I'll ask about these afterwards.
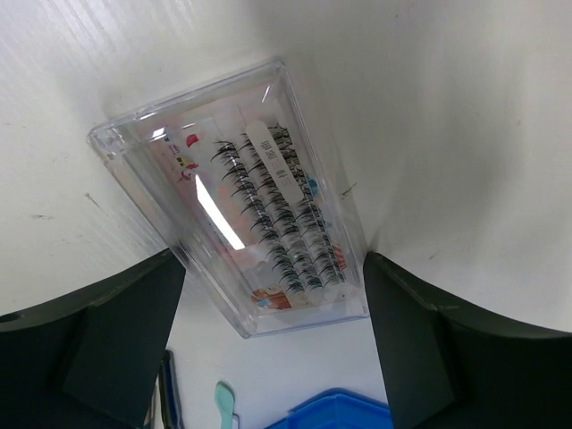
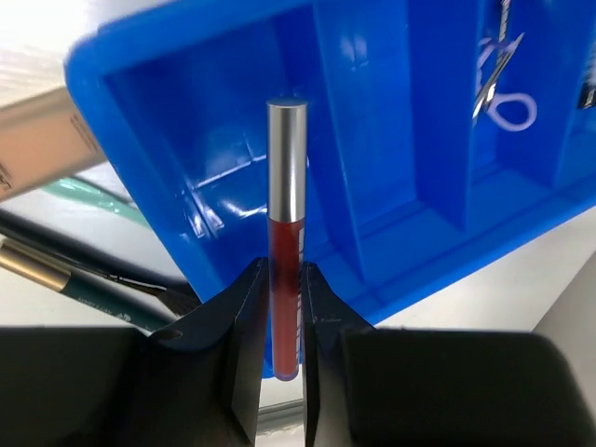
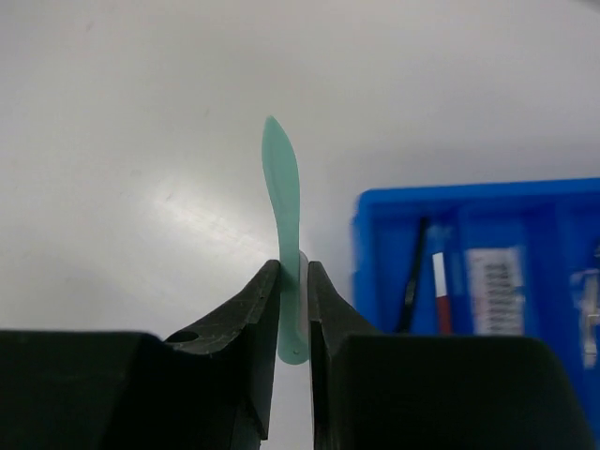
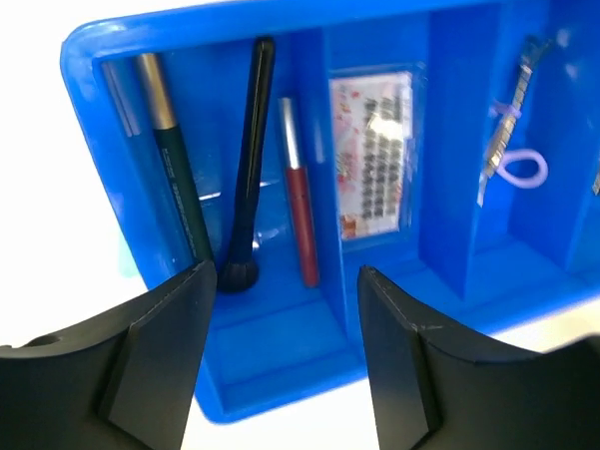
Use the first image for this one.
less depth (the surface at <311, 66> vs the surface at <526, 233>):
surface at <311, 66>
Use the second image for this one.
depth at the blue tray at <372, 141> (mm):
256
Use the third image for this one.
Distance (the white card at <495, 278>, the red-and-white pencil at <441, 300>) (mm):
58
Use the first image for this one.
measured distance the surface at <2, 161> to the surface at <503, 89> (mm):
167
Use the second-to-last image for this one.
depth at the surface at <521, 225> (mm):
362
